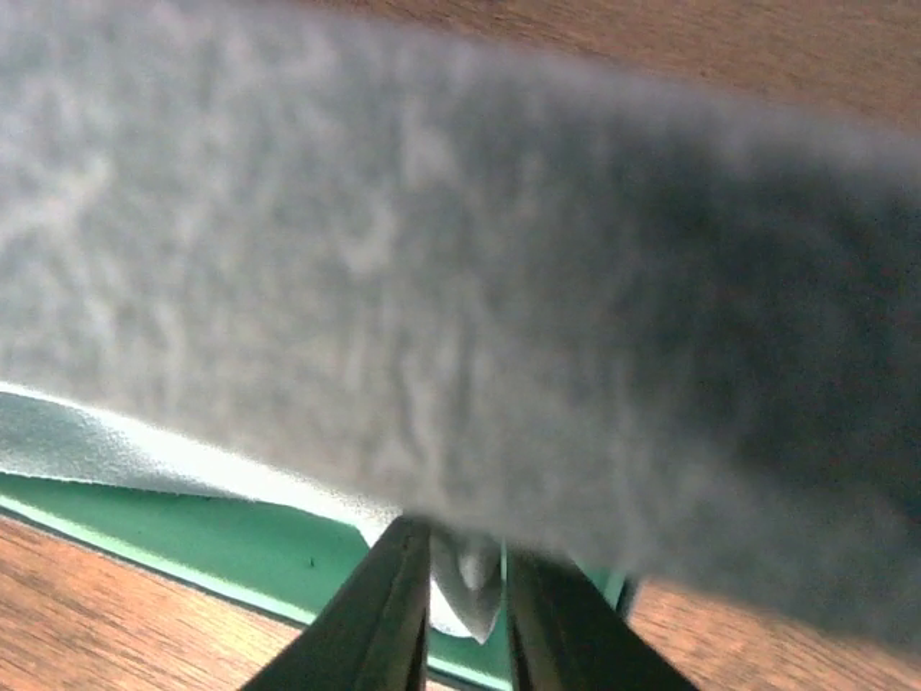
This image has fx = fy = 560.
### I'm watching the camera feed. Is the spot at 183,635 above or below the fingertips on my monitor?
Below

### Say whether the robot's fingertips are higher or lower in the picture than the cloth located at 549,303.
Lower

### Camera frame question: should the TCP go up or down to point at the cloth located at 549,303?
Up

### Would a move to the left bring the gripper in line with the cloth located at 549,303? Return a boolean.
False

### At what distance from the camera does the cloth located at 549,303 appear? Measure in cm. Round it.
9 cm

